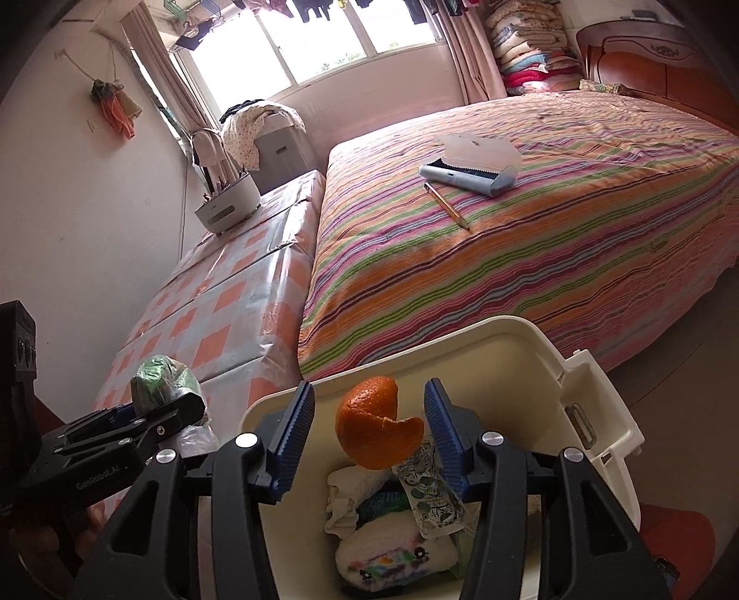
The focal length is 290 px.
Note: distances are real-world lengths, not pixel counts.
A straight line from the point at (303, 222) to the point at (554, 283) would be 44 cm long.
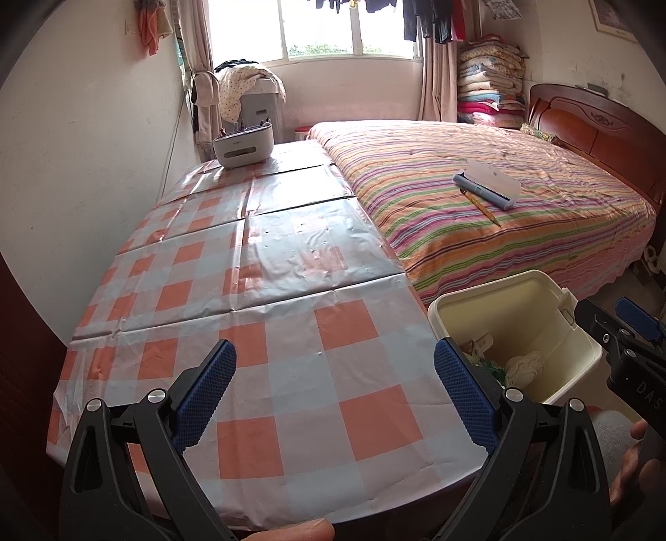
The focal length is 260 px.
A straight line from the point at (247, 95) to the point at (295, 274) would be 201 cm long.
